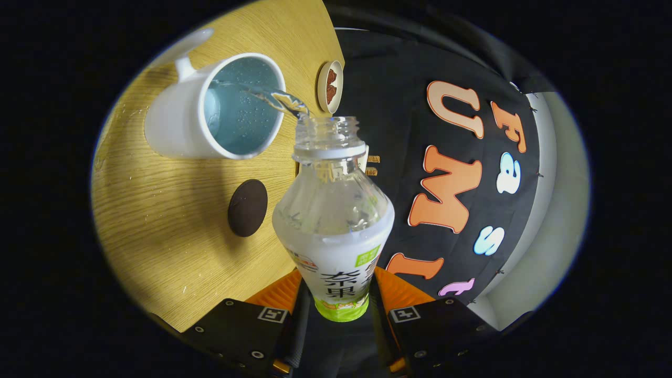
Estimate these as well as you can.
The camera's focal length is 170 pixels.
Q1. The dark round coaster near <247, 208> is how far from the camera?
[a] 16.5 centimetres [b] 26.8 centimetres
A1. [b]

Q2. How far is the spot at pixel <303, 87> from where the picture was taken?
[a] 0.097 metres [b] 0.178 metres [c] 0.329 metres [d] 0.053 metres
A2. [c]

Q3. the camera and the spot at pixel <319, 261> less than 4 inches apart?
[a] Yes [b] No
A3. [a]

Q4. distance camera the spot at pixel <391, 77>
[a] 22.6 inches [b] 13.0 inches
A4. [a]

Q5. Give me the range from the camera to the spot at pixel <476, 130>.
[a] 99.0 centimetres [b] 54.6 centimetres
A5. [b]

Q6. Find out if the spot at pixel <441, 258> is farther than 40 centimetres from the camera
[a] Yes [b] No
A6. [a]

